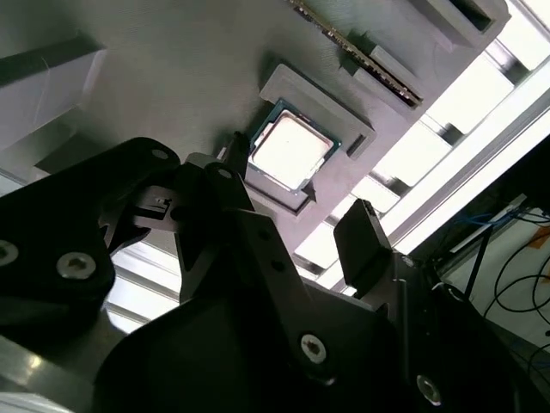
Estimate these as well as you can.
In the comparison between the point at <235, 177> and the point at <58, 255>, the closer to the camera is the point at <58, 255>.
The real-world distance between the point at <243, 268> and the point at <459, 41> is approximately 13.0cm.
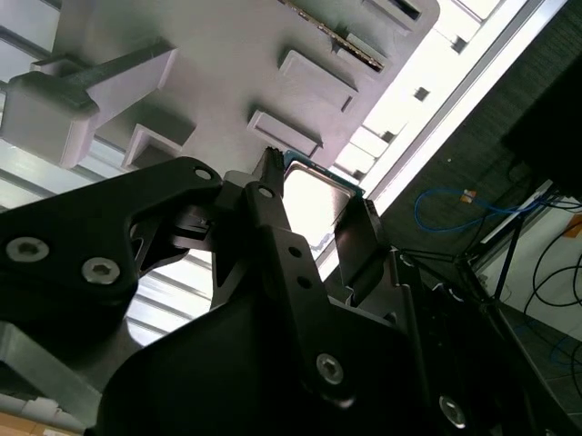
In the comparison between the point at <453, 224> and the point at <290, 36>, the closer to the camera is the point at <290, 36>.
The real-world distance between the point at <376, 130> and the point at <477, 74> is approximately 8.2cm.
